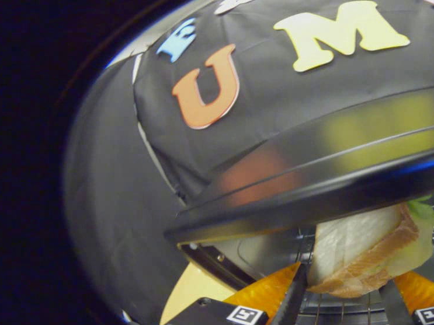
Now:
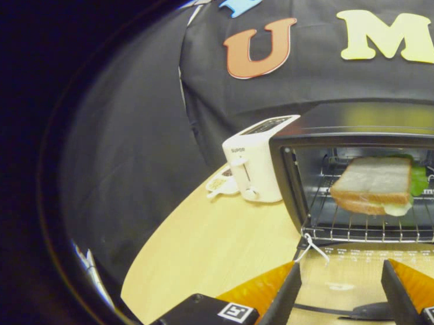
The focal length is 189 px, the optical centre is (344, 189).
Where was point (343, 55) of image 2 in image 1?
[297, 67]
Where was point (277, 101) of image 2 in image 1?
[245, 143]
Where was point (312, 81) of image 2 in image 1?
[274, 109]
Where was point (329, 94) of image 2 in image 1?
[298, 117]
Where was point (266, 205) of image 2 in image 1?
hidden
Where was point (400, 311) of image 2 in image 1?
on the gripper
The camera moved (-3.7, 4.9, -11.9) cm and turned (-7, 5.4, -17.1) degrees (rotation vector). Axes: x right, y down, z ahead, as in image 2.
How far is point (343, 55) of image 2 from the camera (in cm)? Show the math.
Match in image 1: (297, 67)
Lens distortion: too large to triangulate
Estimated depth ≈ 46.8 cm
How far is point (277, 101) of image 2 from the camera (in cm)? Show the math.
Match in image 1: (245, 143)
Lens distortion: too large to triangulate
Estimated depth ≈ 56.6 cm
